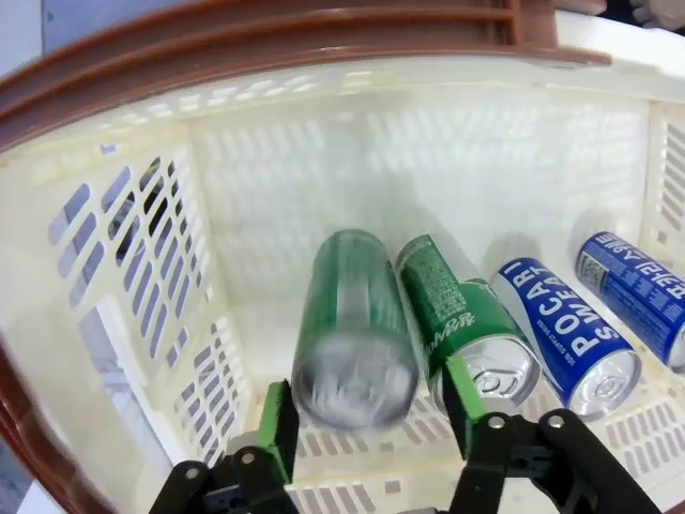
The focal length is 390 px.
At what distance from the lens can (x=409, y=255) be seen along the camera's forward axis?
0.836 ft

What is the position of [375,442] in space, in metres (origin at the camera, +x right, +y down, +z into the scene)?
(0.019, 0.125, 0.272)

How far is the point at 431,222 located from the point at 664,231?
0.21 metres

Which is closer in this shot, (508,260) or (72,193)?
(72,193)

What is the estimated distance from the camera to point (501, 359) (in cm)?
16.1

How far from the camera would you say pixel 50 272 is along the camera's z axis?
0.10 m

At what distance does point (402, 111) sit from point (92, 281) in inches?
8.04

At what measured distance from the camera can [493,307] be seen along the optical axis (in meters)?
0.18

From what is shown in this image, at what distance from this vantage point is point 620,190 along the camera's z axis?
0.866 ft

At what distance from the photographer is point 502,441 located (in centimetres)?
9.3

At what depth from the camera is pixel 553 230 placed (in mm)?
277

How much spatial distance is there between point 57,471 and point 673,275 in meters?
0.34

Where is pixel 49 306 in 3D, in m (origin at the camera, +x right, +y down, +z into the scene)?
(-0.095, 0.009, 0.096)

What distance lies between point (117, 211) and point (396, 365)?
131 mm

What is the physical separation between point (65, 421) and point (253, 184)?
0.633 feet

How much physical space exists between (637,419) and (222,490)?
31.2 centimetres

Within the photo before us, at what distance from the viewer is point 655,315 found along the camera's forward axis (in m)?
0.19

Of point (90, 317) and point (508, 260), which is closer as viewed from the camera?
point (90, 317)

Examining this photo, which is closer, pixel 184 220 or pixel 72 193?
pixel 72 193

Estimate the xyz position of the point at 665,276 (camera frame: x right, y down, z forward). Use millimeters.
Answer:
(213, 0, 200)

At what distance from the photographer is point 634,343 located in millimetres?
300
